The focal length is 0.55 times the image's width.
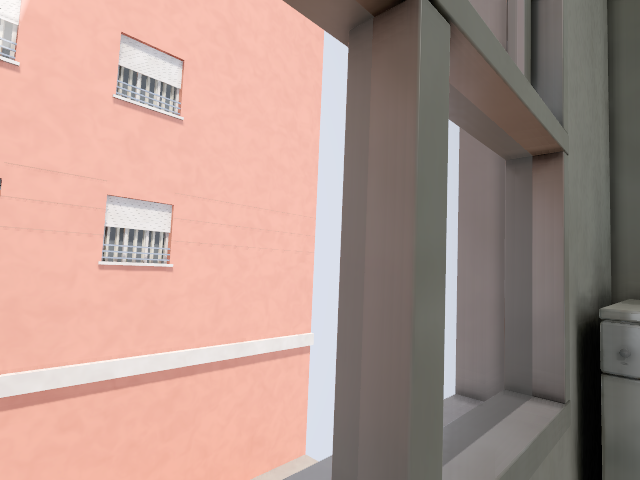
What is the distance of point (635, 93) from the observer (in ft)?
3.896

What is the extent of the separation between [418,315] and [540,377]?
1.729ft

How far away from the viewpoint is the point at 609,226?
1187 mm

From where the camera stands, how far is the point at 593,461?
0.887m

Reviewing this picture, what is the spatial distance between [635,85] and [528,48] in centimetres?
79.1

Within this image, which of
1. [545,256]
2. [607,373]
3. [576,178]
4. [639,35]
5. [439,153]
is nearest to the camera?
[439,153]

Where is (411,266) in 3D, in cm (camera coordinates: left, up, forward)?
(-7.1, -2.1, 28.8)

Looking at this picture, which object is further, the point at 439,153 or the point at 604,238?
the point at 604,238

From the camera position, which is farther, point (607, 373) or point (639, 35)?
point (639, 35)

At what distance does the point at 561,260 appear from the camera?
0.658m

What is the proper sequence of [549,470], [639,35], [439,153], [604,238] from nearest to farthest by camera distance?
[439,153] < [549,470] < [604,238] < [639,35]

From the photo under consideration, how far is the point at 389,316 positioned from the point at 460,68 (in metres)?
0.298

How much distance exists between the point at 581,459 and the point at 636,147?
0.963 m

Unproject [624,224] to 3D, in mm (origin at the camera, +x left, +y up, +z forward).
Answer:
(-967, 49, 1179)

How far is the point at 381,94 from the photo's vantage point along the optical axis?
12.70 inches

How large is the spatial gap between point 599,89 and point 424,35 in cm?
110.6

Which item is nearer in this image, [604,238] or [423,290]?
[423,290]

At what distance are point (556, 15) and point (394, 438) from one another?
0.804 metres

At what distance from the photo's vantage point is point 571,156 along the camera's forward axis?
772mm

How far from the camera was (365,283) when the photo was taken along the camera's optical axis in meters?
0.317

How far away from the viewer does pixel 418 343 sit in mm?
288

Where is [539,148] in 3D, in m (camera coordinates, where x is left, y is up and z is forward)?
(-0.392, 0.164, 0.664)

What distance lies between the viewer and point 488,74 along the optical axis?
426mm
